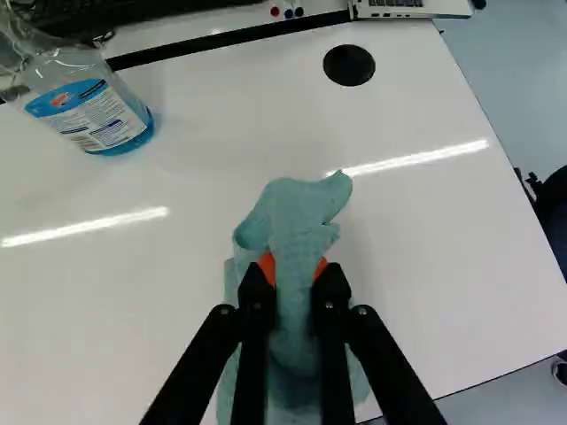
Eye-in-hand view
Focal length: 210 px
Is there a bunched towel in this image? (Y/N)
Y
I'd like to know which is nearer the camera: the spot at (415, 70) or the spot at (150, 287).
It looks like the spot at (150, 287) is nearer.
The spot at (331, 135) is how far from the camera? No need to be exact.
About 334 mm from the camera.
